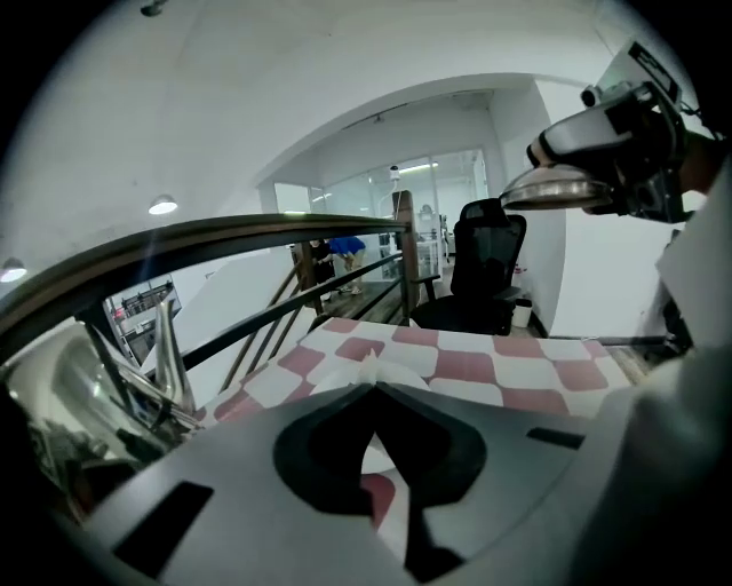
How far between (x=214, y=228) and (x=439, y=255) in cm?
346.8

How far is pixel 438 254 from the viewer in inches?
126.49

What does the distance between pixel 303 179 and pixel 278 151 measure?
4.848 feet

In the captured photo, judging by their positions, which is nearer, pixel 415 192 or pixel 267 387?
pixel 267 387

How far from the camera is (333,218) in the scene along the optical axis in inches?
21.93

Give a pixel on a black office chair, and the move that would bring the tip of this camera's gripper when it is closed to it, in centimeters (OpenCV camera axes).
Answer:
(486, 258), offset (74.4, -29.6, 85.6)

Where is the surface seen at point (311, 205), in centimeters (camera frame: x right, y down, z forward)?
(-130.3, -207.5, 358.3)

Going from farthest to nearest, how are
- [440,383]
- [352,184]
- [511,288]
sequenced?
[352,184], [511,288], [440,383]

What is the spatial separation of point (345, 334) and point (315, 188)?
4271 mm

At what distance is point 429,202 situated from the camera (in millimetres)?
3000

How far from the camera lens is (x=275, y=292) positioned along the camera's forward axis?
6.286 feet

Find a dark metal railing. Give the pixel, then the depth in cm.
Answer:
(286,229), 40.1 cm

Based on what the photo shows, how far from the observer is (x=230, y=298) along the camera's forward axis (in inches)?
59.95

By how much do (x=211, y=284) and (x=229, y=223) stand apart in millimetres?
1693

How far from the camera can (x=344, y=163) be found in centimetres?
293.0

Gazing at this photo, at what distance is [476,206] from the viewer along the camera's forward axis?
37.87 inches

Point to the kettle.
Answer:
[69,401]

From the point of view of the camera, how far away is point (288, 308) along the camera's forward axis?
1.454 ft

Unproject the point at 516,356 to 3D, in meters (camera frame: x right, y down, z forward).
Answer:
(0.229, 0.094, 0.212)

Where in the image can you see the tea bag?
[368,364]

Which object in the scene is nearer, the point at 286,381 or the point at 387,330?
the point at 286,381
